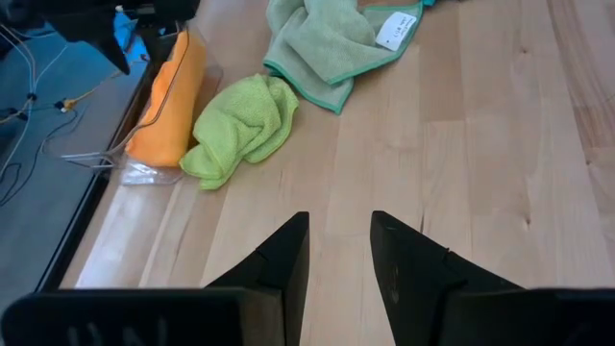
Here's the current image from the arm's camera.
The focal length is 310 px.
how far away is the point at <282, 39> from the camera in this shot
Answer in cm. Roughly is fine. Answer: 45 cm.
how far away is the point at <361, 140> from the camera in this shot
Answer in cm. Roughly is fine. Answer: 37 cm.
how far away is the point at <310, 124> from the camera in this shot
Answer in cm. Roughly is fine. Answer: 41 cm.
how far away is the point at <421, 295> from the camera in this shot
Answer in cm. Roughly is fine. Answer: 7 cm.
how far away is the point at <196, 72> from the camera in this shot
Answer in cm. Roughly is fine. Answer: 47 cm.
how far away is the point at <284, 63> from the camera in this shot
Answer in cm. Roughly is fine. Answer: 43 cm.
